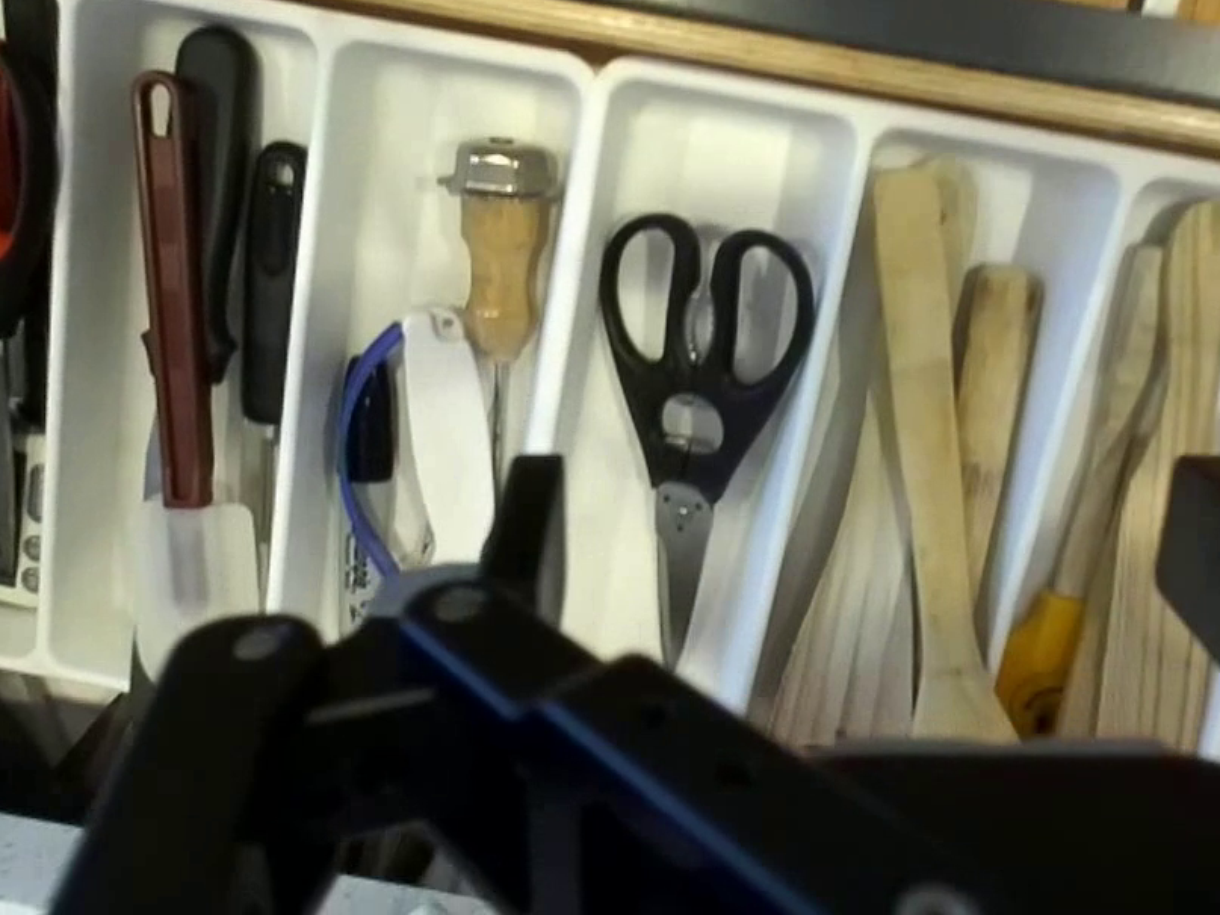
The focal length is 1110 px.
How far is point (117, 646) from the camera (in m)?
0.467
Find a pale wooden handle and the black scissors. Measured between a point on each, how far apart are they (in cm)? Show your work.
Pale wooden handle: at (502, 221), depth ≈ 40.4 cm
Black scissors: at (691, 466), depth ≈ 43.7 cm
Gap in the image plane ≈ 11.6 cm
Depth gap = 43.7 − 40.4 = 3.3 cm
Total distance = √(gap in the image plane² + depth gap²) = √(11.6² + 3.3²) = 12.1 cm
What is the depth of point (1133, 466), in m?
0.427
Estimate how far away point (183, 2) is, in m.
0.390
